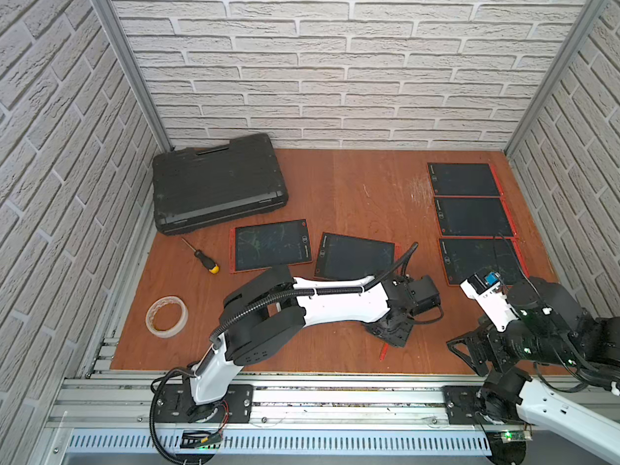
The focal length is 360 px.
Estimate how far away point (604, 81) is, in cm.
85.8
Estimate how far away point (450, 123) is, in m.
1.196
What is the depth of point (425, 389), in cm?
79.2
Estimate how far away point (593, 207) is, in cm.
89.0
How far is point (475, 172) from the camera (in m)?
1.187
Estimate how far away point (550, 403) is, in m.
0.611
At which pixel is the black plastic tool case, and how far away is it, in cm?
(241, 177), 108.0 cm
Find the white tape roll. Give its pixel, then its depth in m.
(160, 301), 0.879 m
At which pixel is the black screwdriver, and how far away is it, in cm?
(213, 268), 93.3 cm
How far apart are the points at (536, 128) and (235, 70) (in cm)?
94.6
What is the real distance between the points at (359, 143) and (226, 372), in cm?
87.2
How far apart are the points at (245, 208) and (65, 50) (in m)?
0.540
